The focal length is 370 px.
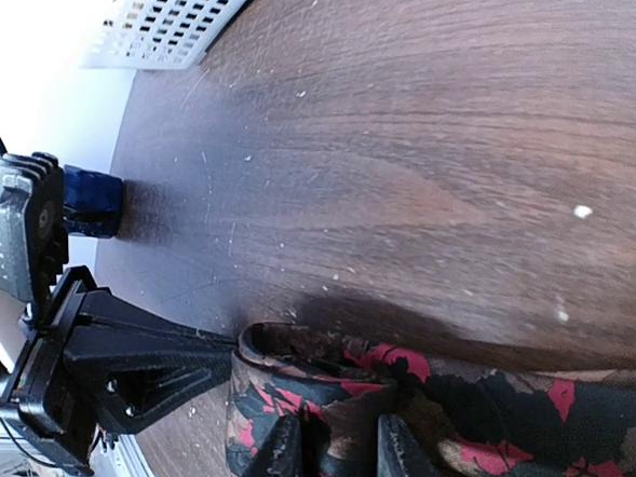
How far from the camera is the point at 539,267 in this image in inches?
3.17

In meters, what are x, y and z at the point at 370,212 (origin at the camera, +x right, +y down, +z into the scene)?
(0.018, -0.009, 0.124)

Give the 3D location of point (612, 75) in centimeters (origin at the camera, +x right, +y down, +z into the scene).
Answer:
(7.6, -4.3, 6.7)

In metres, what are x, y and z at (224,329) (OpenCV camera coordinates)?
(-0.051, 0.049, 0.189)

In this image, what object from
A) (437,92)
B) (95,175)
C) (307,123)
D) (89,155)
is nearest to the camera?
(437,92)

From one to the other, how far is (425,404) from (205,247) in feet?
0.540

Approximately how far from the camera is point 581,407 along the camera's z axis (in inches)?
2.33

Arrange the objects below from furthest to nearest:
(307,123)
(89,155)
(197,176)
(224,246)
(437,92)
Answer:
(89,155) → (197,176) → (224,246) → (307,123) → (437,92)

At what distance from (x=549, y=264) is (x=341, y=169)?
83 millimetres

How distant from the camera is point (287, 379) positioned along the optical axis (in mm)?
92

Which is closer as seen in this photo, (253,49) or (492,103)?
(492,103)

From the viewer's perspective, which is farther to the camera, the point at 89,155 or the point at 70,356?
the point at 89,155

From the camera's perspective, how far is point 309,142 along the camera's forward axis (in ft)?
0.506

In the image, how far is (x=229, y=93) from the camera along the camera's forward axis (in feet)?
0.739

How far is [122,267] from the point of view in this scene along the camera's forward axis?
385mm

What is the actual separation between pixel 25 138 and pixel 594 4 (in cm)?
71.6

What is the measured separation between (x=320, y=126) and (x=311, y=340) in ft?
0.284

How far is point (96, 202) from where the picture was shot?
15.17 inches

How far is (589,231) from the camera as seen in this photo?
72 millimetres

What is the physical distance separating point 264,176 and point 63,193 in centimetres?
9.5

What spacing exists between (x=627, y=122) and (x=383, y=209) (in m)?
0.080

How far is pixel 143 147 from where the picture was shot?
382 millimetres
